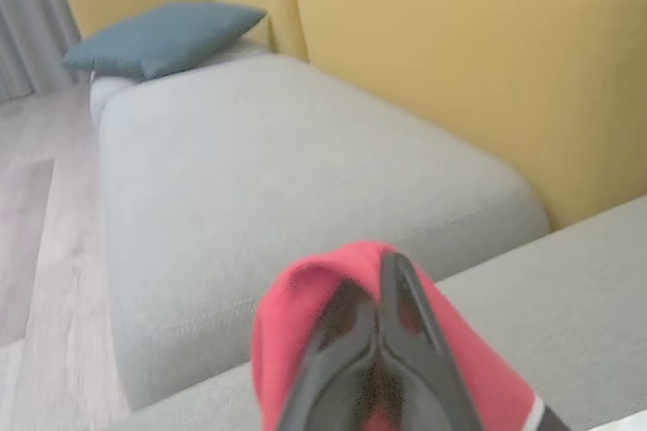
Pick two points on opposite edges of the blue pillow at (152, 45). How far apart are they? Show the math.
Real span: about 52.5 cm
Edges: (90, 70), (251, 7)
Apparent span = sqrt((251 - 90)^2 + (70 - 7)^2) = 173 px
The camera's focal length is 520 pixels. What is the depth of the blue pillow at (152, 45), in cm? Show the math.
Distance = focal length * real span / apparent span = 520 * 52.5 / 173 = 157.8 cm
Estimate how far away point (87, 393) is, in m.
0.954
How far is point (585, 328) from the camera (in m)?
0.397
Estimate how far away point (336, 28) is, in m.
1.271
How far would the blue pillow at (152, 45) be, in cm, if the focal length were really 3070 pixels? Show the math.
Distance = focal length * real span / apparent span = 3070 * 52.5 / 173 = 931.6 cm
